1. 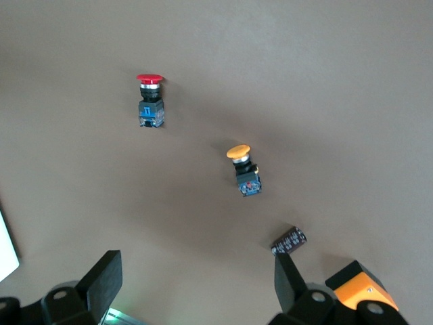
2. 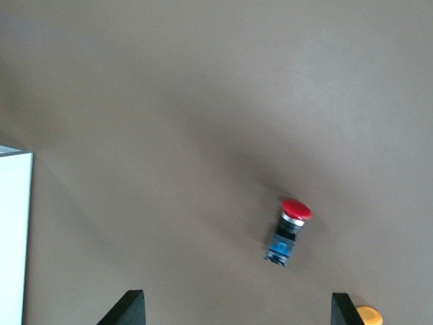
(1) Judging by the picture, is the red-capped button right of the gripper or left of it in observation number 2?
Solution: Right.
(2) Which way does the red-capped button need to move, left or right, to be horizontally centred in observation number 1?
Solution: Right.
